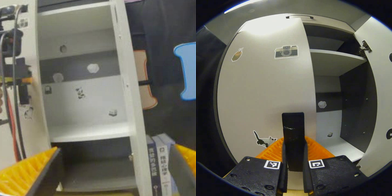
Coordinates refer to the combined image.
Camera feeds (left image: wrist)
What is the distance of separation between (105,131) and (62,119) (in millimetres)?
315

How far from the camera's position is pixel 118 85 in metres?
0.86

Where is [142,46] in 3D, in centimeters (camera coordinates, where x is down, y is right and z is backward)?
(-27.2, 20.7, -89.4)

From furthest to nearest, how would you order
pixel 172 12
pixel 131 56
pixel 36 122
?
pixel 172 12, pixel 36 122, pixel 131 56

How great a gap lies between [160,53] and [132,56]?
0.64m

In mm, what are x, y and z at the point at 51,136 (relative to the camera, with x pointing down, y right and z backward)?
(140, -146, -621)

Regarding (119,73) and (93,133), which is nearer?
(93,133)

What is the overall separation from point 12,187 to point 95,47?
817 millimetres

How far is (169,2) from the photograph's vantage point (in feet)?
2.77

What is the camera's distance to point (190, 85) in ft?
2.91

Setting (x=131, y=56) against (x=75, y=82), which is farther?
(x=75, y=82)

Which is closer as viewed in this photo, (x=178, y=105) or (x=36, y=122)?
(x=36, y=122)

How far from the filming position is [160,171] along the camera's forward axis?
0.66m

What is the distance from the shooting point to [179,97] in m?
0.91

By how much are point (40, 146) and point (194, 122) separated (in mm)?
738

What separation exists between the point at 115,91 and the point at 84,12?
0.41m

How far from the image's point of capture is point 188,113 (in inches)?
36.29

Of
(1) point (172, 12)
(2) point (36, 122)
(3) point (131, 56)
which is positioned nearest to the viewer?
(3) point (131, 56)

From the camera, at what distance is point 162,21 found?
863mm

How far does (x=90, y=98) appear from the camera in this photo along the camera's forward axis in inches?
34.87

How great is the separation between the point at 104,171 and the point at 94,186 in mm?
132

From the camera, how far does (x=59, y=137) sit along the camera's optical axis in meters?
0.59

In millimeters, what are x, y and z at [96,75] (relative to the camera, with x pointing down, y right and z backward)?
(-112, -7, -870)
